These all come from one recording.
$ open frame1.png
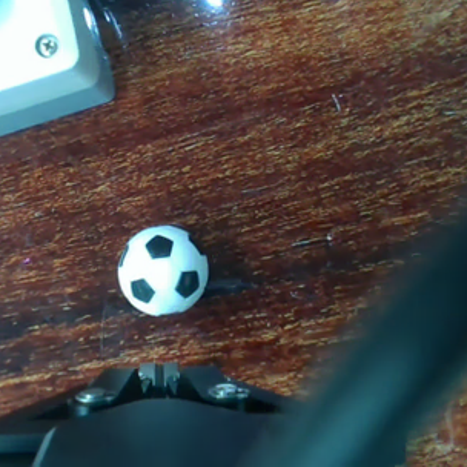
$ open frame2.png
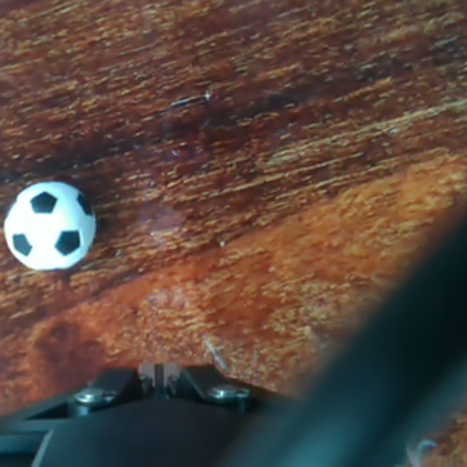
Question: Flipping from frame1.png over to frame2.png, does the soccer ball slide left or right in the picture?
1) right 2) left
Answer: 2)

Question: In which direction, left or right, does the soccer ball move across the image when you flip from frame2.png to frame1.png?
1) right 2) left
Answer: 1)

